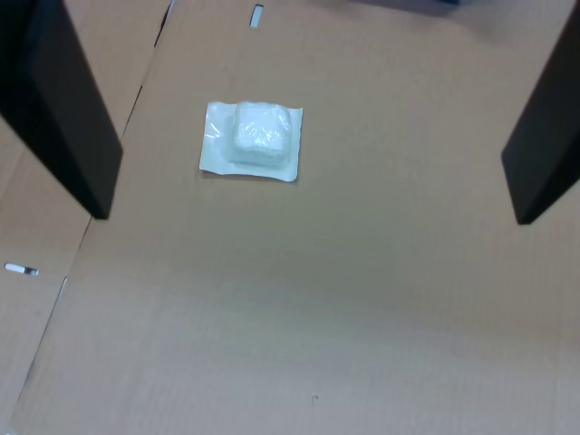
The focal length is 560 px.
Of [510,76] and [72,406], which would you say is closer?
[72,406]

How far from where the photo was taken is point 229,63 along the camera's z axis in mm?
527

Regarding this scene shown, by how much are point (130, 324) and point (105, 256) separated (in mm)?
60

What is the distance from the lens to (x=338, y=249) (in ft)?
1.53

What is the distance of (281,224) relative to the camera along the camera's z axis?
0.47 m

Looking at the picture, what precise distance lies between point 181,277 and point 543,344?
293mm

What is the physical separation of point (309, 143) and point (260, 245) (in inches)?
4.16

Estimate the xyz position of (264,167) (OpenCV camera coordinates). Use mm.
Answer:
(-25, -43, 487)

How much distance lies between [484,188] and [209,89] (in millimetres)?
262

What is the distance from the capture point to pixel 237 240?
465 mm

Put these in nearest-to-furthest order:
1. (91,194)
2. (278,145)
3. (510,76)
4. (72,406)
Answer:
(91,194)
(72,406)
(278,145)
(510,76)

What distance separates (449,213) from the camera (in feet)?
1.59

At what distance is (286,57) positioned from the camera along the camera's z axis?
533 mm

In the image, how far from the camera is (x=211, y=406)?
418mm

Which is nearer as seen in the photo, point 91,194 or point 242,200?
point 91,194

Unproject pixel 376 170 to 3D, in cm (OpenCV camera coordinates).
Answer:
(7.5, -4.0, 49.6)

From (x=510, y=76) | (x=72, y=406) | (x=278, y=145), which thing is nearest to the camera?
(x=72, y=406)

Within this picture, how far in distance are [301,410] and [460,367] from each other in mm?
129

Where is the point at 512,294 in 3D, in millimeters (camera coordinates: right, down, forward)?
(181, 64, 463)

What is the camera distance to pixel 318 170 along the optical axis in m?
0.49

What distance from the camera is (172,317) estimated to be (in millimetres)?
439

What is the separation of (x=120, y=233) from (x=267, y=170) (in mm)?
134

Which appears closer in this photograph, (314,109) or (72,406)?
(72,406)
